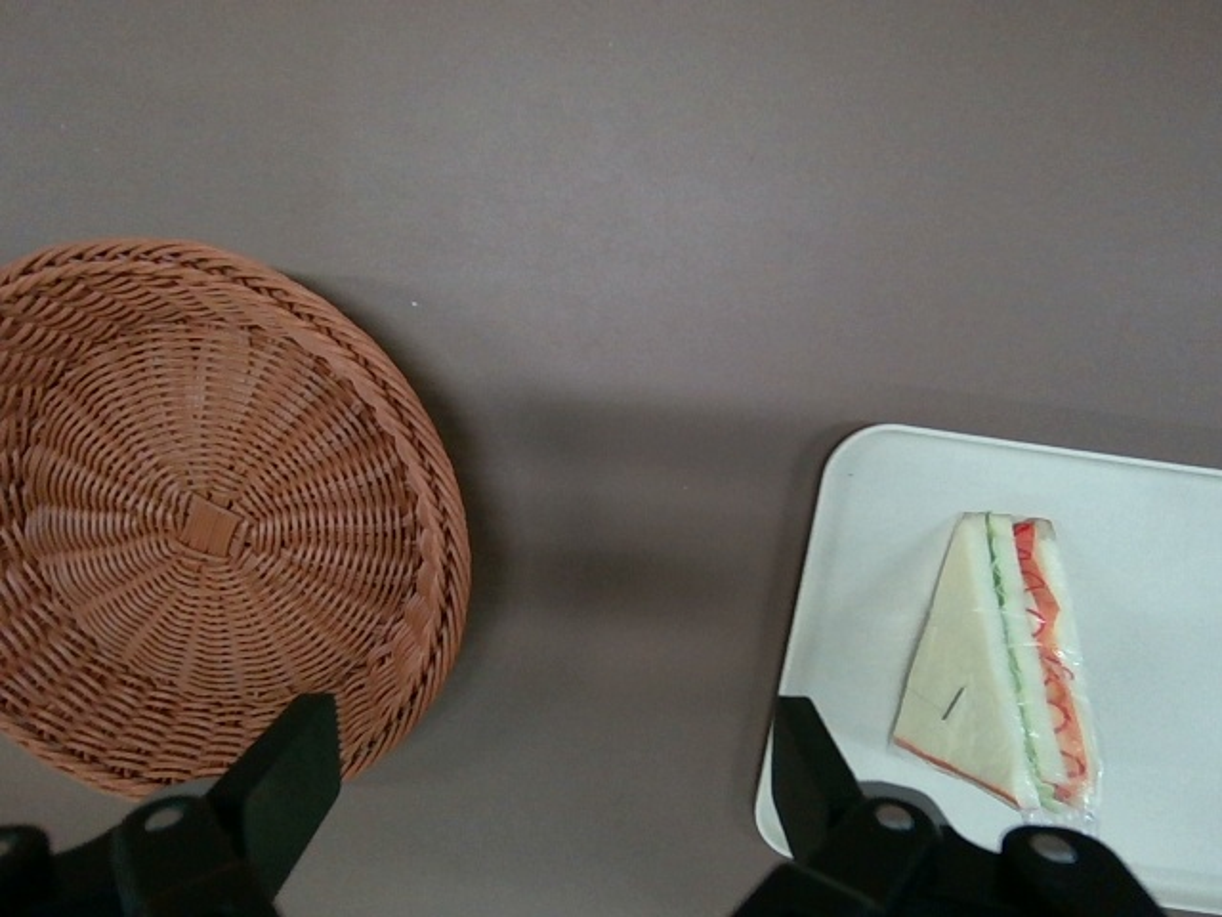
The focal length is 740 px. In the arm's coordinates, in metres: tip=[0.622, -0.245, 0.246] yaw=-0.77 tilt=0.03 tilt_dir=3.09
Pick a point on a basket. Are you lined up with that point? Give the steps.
Basket: pixel (191, 518)
Where the gripper would land: (602, 481)
Error right in the picture ≈ -0.222 m
Error up in the picture ≈ -0.018 m
Picture right, in the arm's axes = (cos(yaw), sin(yaw)) = (cos(-0.77), sin(-0.77)) = (0.718, -0.696)
Picture up, in the arm's axes = (-sin(yaw), cos(yaw)) = (0.696, 0.718)
Move = error right · picture right + error up · picture up = -0.222 · (0.718, -0.696) + (-0.018) · (0.696, 0.718) = (-0.172, 0.142) m
Target = tip + move = (0.622, -0.245) + (-0.172, 0.142) = (0.450, -0.103) m
Length of the move = √((-0.172)² + 0.142²) = 0.223 m
Lined up (within 0.02 m)? 0.223 ≥ 0.02, so no
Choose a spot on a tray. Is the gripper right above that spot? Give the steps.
Tray: pixel (1146, 518)
Where the gripper would land: (602, 481)
Error right in the picture ≈ 0.293 m
Error up in the picture ≈ -0.022 m
Picture right, in the arm's axes = (cos(yaw), sin(yaw)) = (cos(-0.77), sin(-0.77)) = (0.718, -0.696)
Picture up, in the arm's axes = (-sin(yaw), cos(yaw)) = (0.696, 0.718)
Move = error right · picture right + error up · picture up = 0.293 · (0.718, -0.696) + (-0.022) · (0.696, 0.718) = (0.195, -0.220) m
Target = tip + move = (0.622, -0.245) + (0.195, -0.220) = (0.817, -0.465) m
Length of the move = √(0.195² + (-0.220)²) = 0.294 m
Lined up (within 0.02 m)? 0.294 ≥ 0.02, so no
